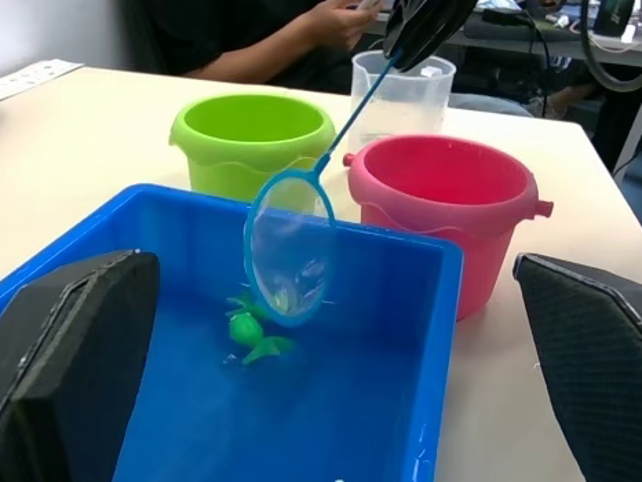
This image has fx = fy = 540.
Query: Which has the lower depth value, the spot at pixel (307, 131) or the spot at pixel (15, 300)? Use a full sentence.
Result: Of the spot at pixel (307, 131) and the spot at pixel (15, 300), the shallower in depth is the spot at pixel (15, 300).
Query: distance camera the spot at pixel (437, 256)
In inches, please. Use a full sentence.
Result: The scene depth at the spot at pixel (437, 256) is 10 in.
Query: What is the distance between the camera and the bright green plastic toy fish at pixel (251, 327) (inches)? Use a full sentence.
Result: The depth of the bright green plastic toy fish at pixel (251, 327) is 11 in.
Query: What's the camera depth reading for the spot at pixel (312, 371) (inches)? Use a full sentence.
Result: Seen from the camera, the spot at pixel (312, 371) lies at a depth of 11 in.
